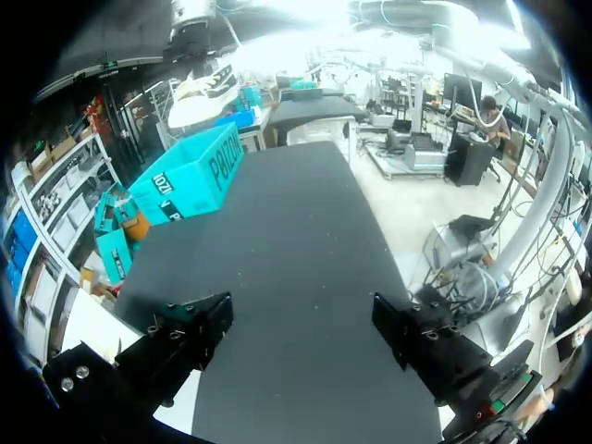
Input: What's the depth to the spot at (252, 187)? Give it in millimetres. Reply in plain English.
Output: The estimated depth of the spot at (252, 187) from the camera is 566mm.
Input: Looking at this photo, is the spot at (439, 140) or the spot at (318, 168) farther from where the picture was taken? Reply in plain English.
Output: Between the spot at (318, 168) and the spot at (439, 140), the one that lies farther from the camera is the spot at (439, 140).
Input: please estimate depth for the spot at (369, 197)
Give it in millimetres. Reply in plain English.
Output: Relative to the camera, the spot at (369, 197) sits at a depth of 1609mm.
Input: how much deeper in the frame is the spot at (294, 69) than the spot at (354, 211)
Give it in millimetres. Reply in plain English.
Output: Along the depth axis, the spot at (294, 69) lies beyond the spot at (354, 211) by 3423mm.
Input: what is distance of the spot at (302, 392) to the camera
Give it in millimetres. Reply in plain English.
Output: Seen from the camera, the spot at (302, 392) lies at a depth of 195mm.
